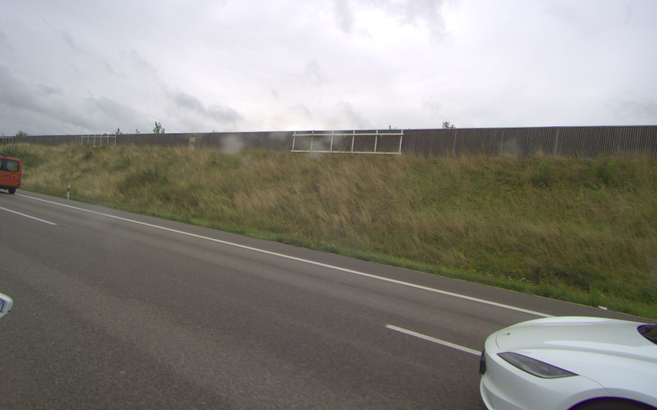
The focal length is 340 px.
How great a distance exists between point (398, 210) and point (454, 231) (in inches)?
134

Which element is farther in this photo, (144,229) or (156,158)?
(156,158)

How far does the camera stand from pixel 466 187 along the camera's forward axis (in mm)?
19511

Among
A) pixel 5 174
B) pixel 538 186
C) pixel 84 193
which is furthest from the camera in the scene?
pixel 84 193

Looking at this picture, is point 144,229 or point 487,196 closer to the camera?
point 144,229

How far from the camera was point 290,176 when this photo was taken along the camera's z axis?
84.9ft

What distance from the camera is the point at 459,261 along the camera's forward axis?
14336mm

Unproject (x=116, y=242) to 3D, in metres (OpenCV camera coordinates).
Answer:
(-5.83, 0.74, 9.21)

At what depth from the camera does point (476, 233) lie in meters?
15.7

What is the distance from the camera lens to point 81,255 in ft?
23.2

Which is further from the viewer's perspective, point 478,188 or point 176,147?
point 176,147

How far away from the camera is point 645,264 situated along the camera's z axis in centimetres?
1252

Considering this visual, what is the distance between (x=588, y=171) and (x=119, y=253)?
21.3 meters

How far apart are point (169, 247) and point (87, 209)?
12943mm

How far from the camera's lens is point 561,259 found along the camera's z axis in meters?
13.5

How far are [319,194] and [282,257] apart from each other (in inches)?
478

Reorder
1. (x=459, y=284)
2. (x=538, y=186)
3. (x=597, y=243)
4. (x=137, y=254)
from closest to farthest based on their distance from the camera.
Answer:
1. (x=137, y=254)
2. (x=459, y=284)
3. (x=597, y=243)
4. (x=538, y=186)

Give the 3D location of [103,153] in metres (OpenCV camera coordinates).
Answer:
(-29.63, -7.66, 44.26)

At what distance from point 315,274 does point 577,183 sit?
53.1 feet

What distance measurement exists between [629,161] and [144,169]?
3554 cm

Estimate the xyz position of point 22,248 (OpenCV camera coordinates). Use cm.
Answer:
(-628, 68, 689)

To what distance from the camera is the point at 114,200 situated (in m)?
28.5

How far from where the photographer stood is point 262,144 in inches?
1312
